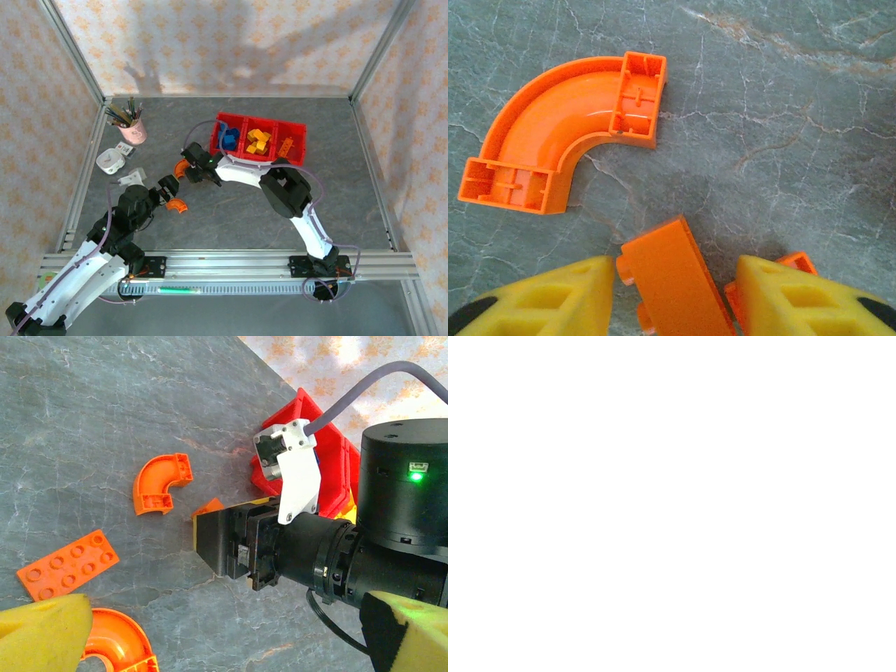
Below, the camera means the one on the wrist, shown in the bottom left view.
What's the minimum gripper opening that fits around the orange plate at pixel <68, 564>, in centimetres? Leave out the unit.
3.1
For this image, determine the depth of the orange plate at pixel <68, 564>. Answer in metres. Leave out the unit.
0.204
